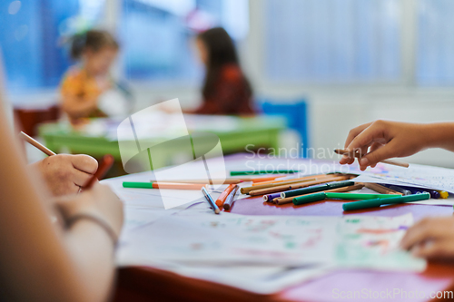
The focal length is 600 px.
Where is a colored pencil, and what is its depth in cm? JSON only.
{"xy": [296, 185], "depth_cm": 84.0}
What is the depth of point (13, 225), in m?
0.560
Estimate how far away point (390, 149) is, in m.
0.881
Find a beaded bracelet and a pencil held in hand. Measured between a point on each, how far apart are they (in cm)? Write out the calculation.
Beaded bracelet: pixel (95, 221), depth ≈ 62.5 cm
Pencil held in hand: pixel (361, 155), depth ≈ 90.1 cm
Difference in the image plane ≈ 34.4 cm
Depth difference = 90.1 - 62.5 = 27.6 cm
Distance = √(difference in the image plane² + depth difference²) = √(34.4² + 27.6²) = 44.1 cm
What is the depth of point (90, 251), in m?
0.592
